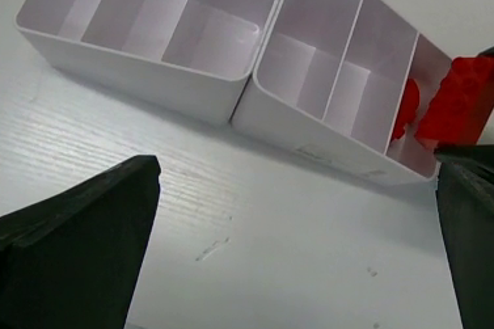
Input: What direction, left or right, puts the gripper in line with the white divided container at 153,8?
Output: Left.
Input: What lateral offset do the fingertips have to make up to be aligned with the white plastic divided tray at 209,21? In cm, please. Round it.
Output: Left 8 cm.
Input: Forward gap along the tool axis between gripper tips and the white divided container at 153,8? In cm, please. Round it.
Output: About 23 cm.
Input: Forward gap along the tool axis between gripper tips and the red lego at 463,104? In cm, please. Round it.
Output: About 12 cm.
Input: Test item: indicate whether the red lego at 463,104 is located left or right of the gripper.
Output: Right.
Input: how far forward must the claw go to be level with the white plastic divided tray at 209,21
In cm, please. Round it.
Output: About 23 cm.
